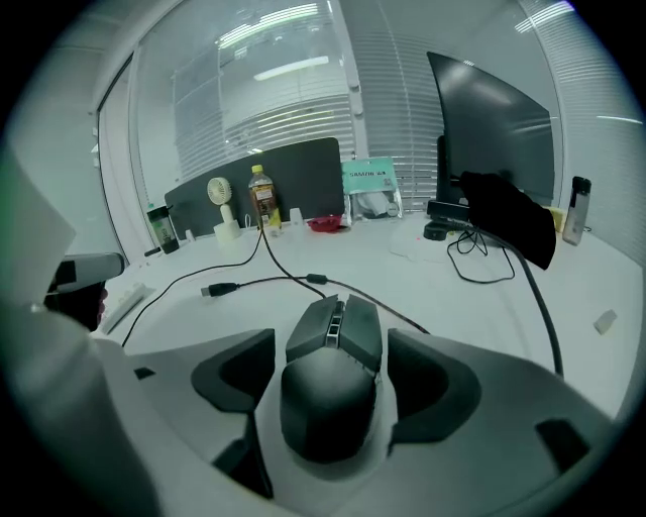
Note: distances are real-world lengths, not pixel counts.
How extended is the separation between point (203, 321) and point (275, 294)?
9.8 centimetres

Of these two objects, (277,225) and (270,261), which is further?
(277,225)

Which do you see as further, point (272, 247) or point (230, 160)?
point (230, 160)

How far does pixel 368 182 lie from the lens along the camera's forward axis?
410mm

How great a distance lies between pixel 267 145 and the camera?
1.473ft

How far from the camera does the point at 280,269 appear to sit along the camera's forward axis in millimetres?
246

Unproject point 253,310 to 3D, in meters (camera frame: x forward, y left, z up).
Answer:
(0.164, 0.084, -0.062)

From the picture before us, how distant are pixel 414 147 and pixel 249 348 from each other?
61.3 cm

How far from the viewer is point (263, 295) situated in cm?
18.8

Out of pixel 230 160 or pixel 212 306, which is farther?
pixel 230 160

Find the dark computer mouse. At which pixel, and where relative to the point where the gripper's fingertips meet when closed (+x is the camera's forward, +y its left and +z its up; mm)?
[333,389], offset (-47, -11, -10)

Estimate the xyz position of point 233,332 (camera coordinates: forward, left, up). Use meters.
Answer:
(0.136, 0.096, -0.079)

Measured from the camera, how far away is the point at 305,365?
69 millimetres

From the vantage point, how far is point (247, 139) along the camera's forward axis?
441mm

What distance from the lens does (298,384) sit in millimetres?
62

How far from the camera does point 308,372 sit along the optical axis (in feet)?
0.216

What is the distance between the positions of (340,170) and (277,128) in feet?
0.923

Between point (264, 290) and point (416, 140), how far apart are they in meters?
0.597
